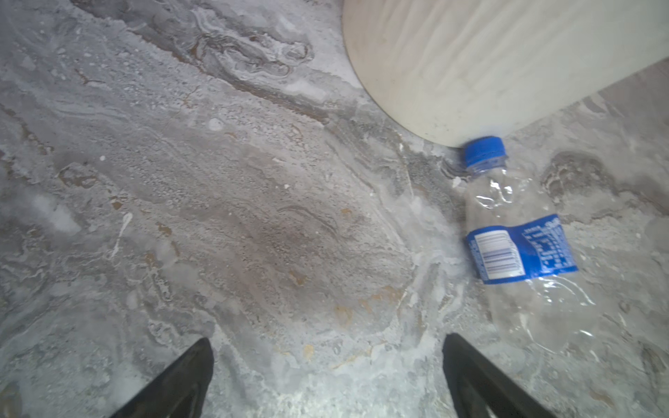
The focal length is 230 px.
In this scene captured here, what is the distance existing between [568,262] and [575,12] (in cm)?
14.3

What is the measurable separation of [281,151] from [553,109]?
0.209 m

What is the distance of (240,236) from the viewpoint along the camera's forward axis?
17.1 centimetres

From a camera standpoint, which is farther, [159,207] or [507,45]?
[159,207]

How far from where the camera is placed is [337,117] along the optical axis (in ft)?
0.681

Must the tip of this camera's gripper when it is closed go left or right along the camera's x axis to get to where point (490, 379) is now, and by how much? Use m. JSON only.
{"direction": "right", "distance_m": 0.049}

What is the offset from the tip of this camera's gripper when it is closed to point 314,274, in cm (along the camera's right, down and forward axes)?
(-0.9, -1.0, 8.3)

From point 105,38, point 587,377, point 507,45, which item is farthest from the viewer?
point 587,377

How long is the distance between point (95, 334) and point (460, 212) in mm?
284

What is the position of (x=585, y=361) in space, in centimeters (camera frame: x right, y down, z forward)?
(24.0, 12.6, 21.7)

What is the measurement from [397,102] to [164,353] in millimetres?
243

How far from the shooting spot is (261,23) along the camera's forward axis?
0.209 m

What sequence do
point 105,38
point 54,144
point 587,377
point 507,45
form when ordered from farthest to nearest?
point 587,377, point 105,38, point 54,144, point 507,45

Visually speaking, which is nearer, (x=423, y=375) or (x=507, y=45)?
(x=507, y=45)

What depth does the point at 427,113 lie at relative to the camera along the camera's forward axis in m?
0.191

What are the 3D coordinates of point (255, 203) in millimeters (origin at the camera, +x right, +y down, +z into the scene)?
(-54, -9, 178)

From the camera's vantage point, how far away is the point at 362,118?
21.3 cm

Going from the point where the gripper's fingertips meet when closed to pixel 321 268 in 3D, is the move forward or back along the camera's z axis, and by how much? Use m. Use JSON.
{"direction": "forward", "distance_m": 0.085}

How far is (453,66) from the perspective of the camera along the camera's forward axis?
0.150 m

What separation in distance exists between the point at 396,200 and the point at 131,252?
0.199m

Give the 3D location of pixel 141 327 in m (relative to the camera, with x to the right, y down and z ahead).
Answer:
(-0.118, 0.066, 0.148)

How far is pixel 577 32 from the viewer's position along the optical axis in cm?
11.2

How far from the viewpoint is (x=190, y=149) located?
17.5 cm

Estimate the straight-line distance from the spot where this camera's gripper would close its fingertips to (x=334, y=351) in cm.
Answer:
8.7

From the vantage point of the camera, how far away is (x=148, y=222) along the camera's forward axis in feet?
0.525

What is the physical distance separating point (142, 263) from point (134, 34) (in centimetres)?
16.7
